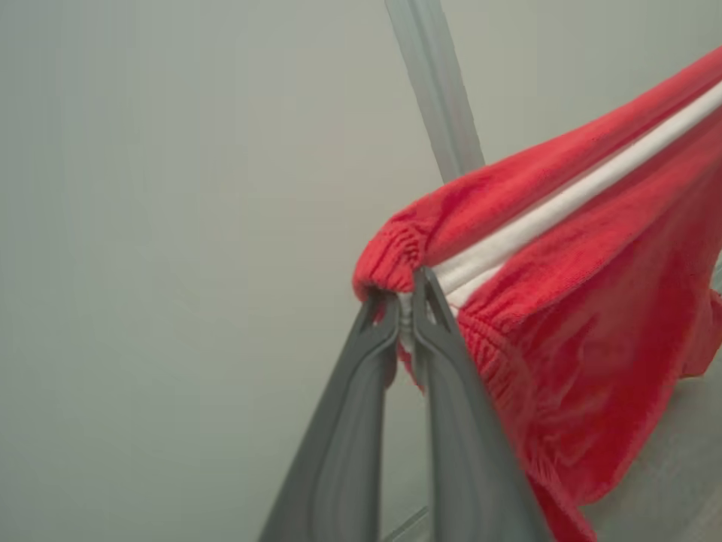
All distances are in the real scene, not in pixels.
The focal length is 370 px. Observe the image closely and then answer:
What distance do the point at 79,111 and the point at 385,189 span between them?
0.838ft

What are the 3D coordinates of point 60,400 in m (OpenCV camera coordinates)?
(-0.259, 0.112, 0.332)

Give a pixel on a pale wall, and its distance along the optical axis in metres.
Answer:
(100,226), 0.304 metres

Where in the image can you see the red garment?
[588, 248]

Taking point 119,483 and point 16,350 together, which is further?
point 119,483

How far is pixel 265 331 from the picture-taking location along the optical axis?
0.369m

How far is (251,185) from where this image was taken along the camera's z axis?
12.89 inches

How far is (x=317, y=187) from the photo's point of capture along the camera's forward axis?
0.346 meters

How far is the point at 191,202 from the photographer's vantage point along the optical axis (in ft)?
1.042

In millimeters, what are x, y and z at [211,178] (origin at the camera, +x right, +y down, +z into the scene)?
(-124, -79, 317)

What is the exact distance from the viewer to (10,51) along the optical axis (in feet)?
0.838

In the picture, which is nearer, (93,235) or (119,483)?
(93,235)

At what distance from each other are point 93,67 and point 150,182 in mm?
89

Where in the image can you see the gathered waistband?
(400, 248)

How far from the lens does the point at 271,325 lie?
0.370 meters

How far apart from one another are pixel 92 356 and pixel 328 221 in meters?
0.235

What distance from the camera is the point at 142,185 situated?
0.304 meters

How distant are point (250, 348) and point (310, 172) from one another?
0.179m

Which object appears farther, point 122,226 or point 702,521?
point 122,226

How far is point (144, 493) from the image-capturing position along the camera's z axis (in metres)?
0.372
